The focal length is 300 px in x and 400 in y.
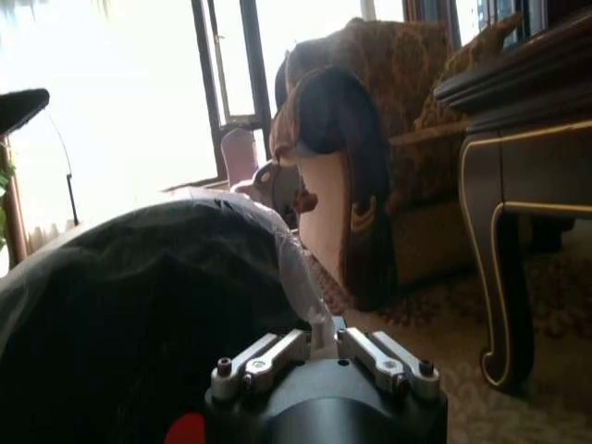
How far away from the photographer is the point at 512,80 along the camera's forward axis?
0.491 meters

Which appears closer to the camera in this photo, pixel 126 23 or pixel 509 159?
pixel 509 159

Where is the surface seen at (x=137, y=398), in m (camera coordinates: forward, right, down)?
(0.213, -0.113, 0.090)

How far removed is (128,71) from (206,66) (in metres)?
0.797

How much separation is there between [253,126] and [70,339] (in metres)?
3.435

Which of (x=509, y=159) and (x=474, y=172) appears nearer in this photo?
(x=509, y=159)

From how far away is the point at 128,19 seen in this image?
3150mm

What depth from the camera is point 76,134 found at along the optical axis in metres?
2.965

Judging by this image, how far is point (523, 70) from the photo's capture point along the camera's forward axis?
46.8 cm

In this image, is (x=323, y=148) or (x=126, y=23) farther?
(x=126, y=23)

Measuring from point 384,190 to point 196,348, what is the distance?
919 mm

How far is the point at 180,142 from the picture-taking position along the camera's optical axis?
337.8 centimetres

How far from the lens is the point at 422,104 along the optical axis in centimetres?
162.6

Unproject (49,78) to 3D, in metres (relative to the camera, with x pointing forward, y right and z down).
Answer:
(2.910, -2.384, -1.085)

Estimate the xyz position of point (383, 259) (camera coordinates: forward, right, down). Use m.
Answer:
(1.083, 0.309, 0.084)

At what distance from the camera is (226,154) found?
3.269 m

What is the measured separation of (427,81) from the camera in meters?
1.643

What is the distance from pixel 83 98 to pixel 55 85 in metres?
0.231

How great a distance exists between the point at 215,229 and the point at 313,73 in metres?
0.835

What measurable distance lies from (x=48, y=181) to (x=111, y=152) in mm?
593

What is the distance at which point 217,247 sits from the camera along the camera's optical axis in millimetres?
227

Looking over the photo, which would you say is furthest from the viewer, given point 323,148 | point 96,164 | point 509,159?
point 96,164

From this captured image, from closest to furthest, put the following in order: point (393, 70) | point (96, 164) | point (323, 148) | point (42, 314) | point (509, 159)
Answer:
point (42, 314) → point (509, 159) → point (323, 148) → point (393, 70) → point (96, 164)
